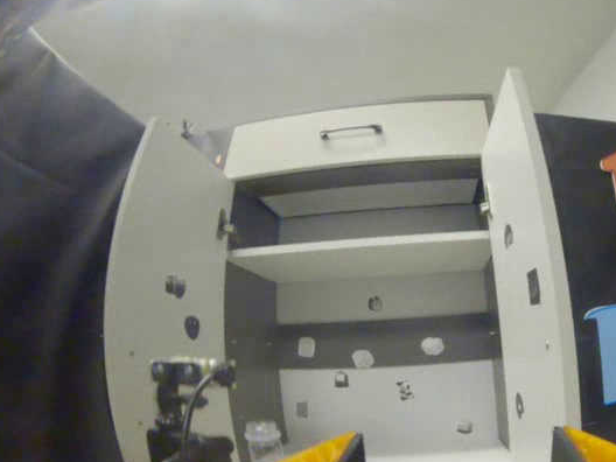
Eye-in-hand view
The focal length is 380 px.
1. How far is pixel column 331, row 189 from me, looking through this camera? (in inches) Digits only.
30.3
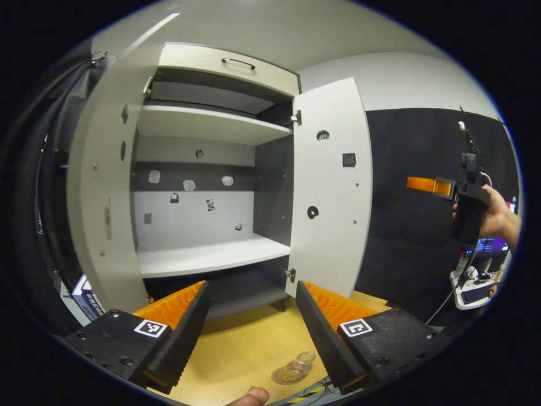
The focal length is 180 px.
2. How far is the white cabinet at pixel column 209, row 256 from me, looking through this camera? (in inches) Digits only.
19.0
